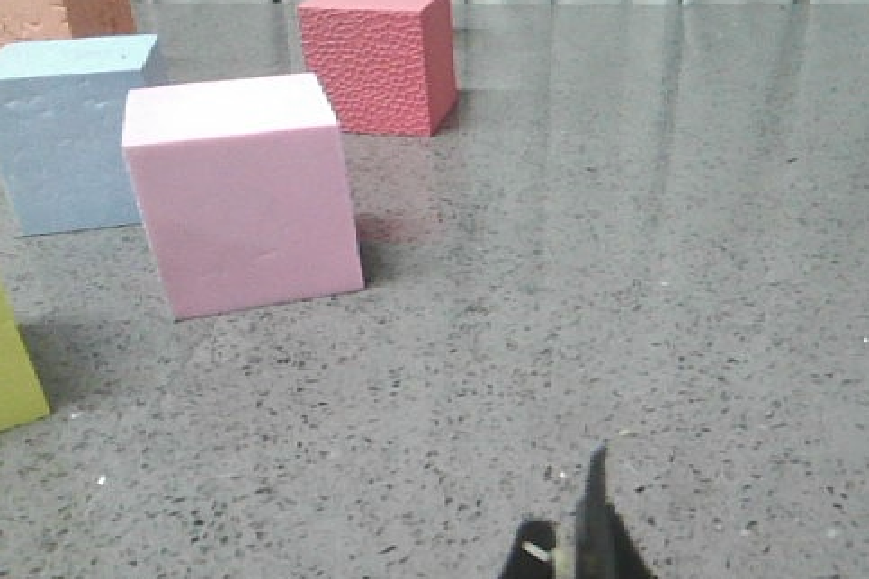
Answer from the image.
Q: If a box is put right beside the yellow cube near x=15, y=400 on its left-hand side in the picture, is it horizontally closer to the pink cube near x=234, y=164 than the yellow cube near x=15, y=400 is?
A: No
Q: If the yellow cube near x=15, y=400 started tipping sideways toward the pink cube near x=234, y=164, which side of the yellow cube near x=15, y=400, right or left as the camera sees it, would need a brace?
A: Right
